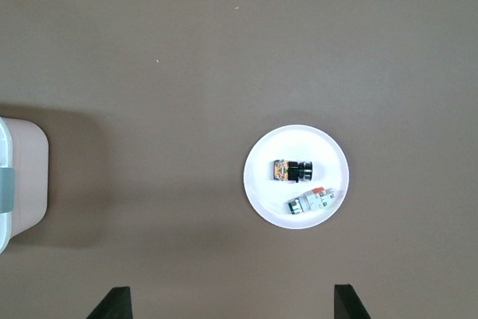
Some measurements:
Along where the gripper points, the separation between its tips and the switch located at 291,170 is 17.2 in.
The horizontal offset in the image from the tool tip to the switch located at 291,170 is 3.1 in right.
